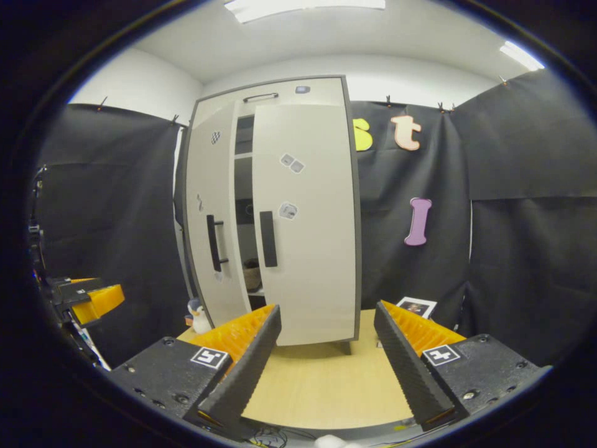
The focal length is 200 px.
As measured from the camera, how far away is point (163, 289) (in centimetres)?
101.5

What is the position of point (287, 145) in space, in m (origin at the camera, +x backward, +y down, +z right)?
(-0.471, -0.227, -0.032)

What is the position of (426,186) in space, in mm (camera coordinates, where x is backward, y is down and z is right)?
(-936, -246, 719)

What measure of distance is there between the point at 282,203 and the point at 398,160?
2.786 feet

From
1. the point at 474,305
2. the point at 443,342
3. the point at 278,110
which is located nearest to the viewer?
the point at 443,342

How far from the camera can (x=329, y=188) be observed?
1.589 feet

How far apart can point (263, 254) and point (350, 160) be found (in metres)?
0.352

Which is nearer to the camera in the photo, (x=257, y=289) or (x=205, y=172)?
(x=205, y=172)

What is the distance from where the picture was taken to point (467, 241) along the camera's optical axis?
2.846 ft

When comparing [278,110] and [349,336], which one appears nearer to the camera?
[278,110]

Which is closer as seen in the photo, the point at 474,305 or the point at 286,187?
the point at 286,187

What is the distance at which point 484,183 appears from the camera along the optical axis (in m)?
0.699

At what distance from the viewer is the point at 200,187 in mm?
487

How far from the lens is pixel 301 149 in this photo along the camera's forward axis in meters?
0.474

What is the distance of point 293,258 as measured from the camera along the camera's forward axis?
498 mm

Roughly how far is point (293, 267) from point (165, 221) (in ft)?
3.549

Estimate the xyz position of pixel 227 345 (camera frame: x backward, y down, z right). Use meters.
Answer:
(-0.083, 0.073, -0.041)

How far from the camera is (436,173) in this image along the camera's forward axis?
926 millimetres

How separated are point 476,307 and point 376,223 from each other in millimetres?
915

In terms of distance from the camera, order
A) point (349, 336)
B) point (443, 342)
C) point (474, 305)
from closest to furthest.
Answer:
point (443, 342) → point (349, 336) → point (474, 305)

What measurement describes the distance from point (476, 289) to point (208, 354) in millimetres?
1359

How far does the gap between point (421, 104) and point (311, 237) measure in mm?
1327

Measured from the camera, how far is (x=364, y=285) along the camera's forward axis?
1.028m
